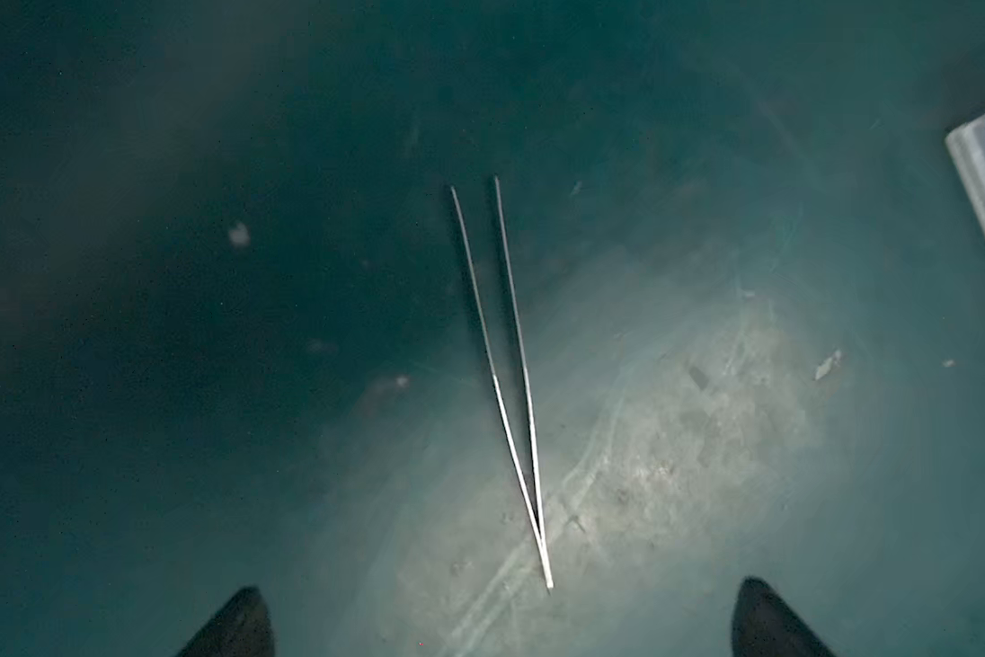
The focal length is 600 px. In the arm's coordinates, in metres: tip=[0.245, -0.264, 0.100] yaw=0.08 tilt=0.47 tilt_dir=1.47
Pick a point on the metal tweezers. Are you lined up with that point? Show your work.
Metal tweezers: pixel (530, 502)
Where the gripper would land: (464, 445)
Gap right in the picture: about 0.021 m
Gap up in the picture: about -0.018 m
Picture right, in the arm's axes = (cos(yaw), sin(yaw)) = (cos(0.08), sin(0.08)) = (0.997, 0.080)
Picture up, in the arm's axes = (-sin(yaw), cos(yaw)) = (-0.080, 0.997)
Move = gap right * picture right + gap up * picture up = 0.021 * (0.997, 0.080) + (-0.018) * (-0.080, 0.997) = (0.022, -0.016) m
New position = tip + move = (0.245, -0.264) + (0.022, -0.016) = (0.267, -0.280) m
Length of the move = sqrt(0.022^2 + (-0.016)^2) = 0.027 m
Lined up (within 0.02 m)? 0.027 >= 0.02, so no
